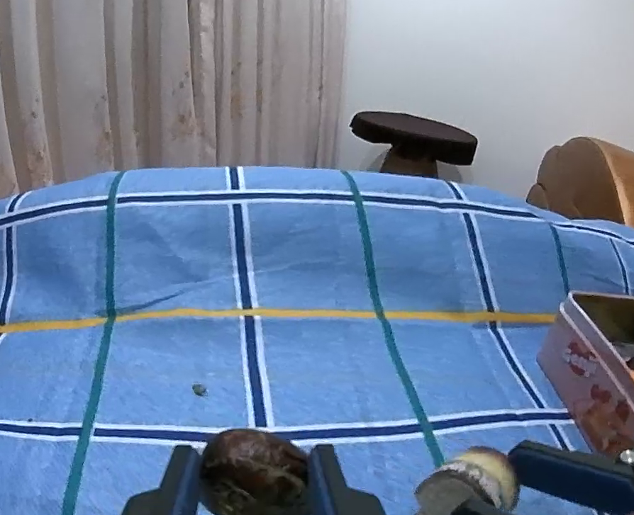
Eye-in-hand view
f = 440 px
I want the depth gap: how far behind the spot at pixel x=232, y=322 is the dark stool seen at x=412, y=137?
1: 2.649 metres
2: 0.987 metres
3: 1.617 metres
3: 1.617 metres
I want the depth gap: how far behind the dark brown wrinkled fruit seen at x=257, y=486 is the tin seen at x=600, y=389?
1: 0.148 metres
2: 0.085 metres
2: 0.085 metres
I want the depth gap: how far behind the blue plaid tablecloth seen at x=196, y=261 is the spot at pixel x=417, y=168?
1: 1.722 metres
2: 2.801 metres
1: 1.722 metres
